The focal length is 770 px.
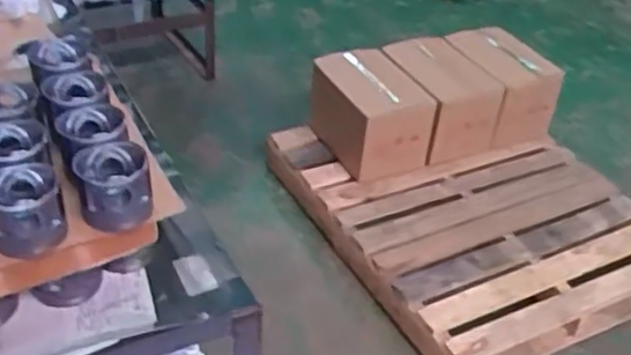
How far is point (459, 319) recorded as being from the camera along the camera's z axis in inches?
73.73

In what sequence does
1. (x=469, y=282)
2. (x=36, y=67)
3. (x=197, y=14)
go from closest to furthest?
(x=36, y=67), (x=469, y=282), (x=197, y=14)

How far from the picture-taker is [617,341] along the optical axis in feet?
7.037

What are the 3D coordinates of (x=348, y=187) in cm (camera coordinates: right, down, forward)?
(9.3, 2.9, 217.6)

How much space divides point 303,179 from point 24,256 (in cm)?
138.5

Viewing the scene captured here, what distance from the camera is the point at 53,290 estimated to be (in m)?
0.898

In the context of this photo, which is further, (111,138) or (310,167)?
(310,167)

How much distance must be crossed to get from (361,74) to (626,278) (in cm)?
88.4

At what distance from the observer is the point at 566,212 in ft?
7.272

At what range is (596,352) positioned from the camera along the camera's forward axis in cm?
210.6

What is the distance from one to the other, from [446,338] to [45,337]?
1.129 m

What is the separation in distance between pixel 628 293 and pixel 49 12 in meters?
1.565

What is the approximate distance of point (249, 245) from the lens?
6.982ft

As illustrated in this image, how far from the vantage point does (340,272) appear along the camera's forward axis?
80.57 inches

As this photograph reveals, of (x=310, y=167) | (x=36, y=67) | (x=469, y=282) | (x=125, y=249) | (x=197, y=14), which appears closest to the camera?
(x=125, y=249)

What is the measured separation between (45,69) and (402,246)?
1197mm

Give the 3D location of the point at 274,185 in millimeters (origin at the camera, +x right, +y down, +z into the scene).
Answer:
(-123, 24, 2310)

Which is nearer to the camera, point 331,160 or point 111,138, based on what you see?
point 111,138

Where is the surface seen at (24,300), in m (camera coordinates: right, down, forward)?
(-0.336, 0.141, 0.890)

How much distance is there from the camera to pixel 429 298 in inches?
74.76

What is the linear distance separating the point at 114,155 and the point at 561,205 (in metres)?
1.646

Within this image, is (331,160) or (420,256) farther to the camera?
(331,160)

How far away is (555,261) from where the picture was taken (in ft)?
6.711
